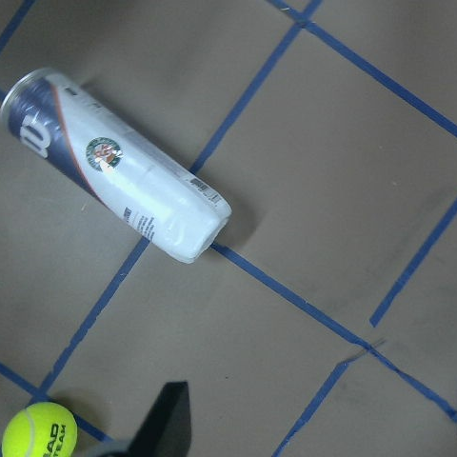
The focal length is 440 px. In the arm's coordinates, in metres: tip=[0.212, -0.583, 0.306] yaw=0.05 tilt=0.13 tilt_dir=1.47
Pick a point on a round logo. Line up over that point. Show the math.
Round logo: pixel (103, 152)
Where the gripper would land: (297, 291)
Gap right in the image ≈ -0.169 m
Gap up in the image ≈ 0.134 m
Image right, in the arm's axes = (cos(yaw), sin(yaw)) = (cos(0.05), sin(0.05)) = (0.999, 0.050)
Image up, in the arm's axes = (-sin(yaw), cos(yaw)) = (-0.050, 0.999)
Move = gap right · image right + gap up · image up = -0.169 · (0.999, 0.050) + 0.134 · (-0.050, 0.999) = (-0.176, 0.125) m
Target = tip + move = (0.212, -0.583) + (-0.176, 0.125) = (0.036, -0.458) m
Distance to move = √((-0.176)² + 0.125²) = 0.216 m
Already lined up (within 0.02 m)? 0.216 ≥ 0.02, so no
